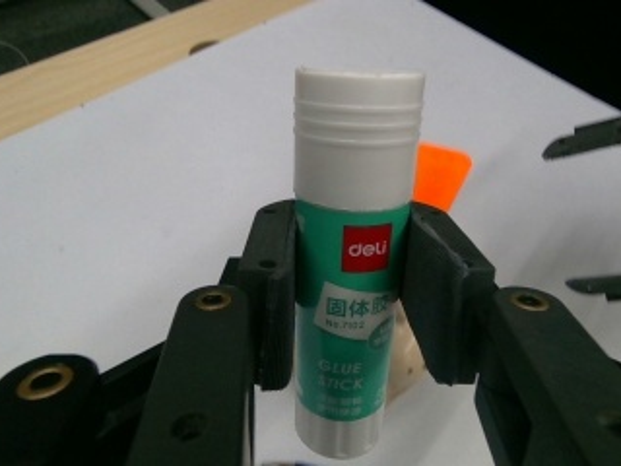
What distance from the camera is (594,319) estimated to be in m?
0.287

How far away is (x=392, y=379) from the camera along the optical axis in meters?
0.153

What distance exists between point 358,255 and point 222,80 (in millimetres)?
327

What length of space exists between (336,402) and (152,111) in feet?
1.010

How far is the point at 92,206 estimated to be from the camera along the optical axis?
284 mm

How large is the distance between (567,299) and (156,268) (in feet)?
0.924

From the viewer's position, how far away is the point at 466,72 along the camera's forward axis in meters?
0.435

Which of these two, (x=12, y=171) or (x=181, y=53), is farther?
(x=181, y=53)

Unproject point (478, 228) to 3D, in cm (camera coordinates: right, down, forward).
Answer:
(12.8, -0.4, 31.8)

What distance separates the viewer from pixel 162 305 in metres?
0.252

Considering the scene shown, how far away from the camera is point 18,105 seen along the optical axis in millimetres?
353

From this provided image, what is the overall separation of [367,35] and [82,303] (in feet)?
1.230

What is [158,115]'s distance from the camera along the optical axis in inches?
13.31

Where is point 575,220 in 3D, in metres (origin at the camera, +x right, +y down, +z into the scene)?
(0.217, -0.010, 0.337)

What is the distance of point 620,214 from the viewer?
0.349m

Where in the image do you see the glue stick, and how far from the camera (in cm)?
[356, 263], 9.0 cm

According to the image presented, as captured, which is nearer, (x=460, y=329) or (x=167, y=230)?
(x=460, y=329)

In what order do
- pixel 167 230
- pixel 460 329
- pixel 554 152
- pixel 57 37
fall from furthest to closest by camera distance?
pixel 57 37 → pixel 167 230 → pixel 554 152 → pixel 460 329
